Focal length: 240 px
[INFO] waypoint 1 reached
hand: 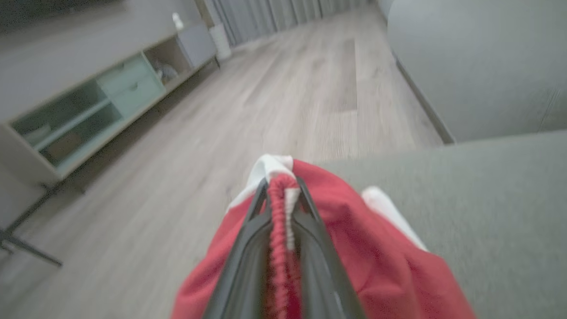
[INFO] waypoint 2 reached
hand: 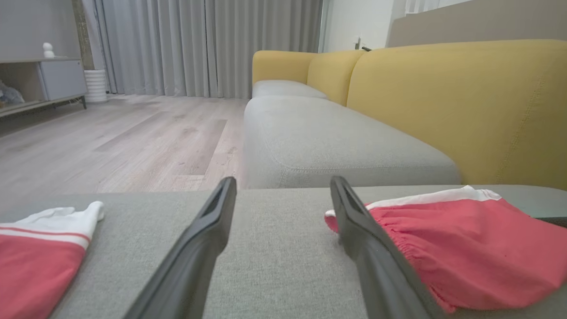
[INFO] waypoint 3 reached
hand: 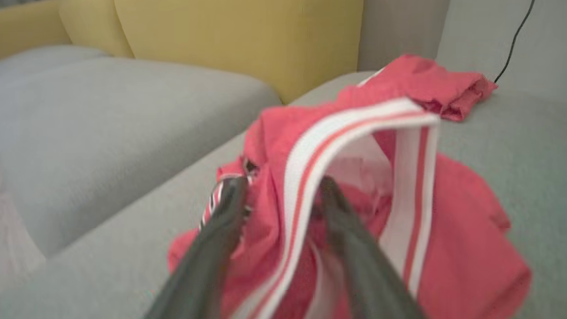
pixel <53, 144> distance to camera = 410 mm
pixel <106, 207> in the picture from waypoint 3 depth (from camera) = 365 mm
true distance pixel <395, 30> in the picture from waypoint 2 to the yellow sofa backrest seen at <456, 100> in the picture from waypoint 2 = 1137 mm
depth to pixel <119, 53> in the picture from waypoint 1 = 1932 mm
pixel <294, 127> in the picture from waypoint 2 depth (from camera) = 796 mm
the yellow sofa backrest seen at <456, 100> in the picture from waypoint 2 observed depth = 745 mm
